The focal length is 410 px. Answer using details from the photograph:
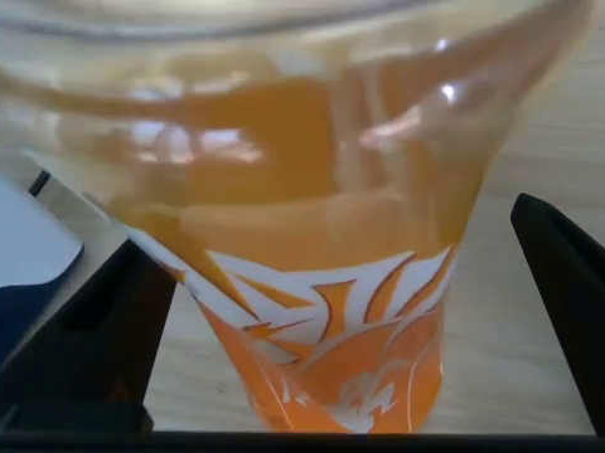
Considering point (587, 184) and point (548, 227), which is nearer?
point (548, 227)

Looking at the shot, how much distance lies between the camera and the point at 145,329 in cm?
9.3

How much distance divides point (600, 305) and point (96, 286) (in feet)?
0.340

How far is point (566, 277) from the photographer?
92 mm

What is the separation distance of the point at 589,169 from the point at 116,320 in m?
0.237

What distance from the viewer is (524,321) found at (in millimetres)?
163

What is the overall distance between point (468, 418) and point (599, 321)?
3.35 inches

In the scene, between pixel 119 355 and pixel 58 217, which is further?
pixel 58 217

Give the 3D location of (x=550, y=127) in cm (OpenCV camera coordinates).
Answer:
(14.6, -5.8, 23.3)

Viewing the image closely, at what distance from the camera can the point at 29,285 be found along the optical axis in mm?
192

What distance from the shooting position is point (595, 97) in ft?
0.796

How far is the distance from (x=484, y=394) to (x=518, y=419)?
0.045 feet

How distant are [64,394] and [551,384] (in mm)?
158

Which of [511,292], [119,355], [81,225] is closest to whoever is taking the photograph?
[119,355]

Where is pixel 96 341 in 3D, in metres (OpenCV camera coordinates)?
(-0.037, 0.021, 0.076)

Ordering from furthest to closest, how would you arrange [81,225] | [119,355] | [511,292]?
[81,225] → [511,292] → [119,355]

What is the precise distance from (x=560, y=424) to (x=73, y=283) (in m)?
0.224

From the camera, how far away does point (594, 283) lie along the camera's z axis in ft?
0.272

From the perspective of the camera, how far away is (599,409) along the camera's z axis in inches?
3.20

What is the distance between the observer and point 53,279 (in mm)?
204

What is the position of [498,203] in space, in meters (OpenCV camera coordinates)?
(0.099, -0.012, 0.201)

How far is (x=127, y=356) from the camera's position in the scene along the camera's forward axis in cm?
8.4

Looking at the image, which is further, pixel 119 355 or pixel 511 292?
pixel 511 292
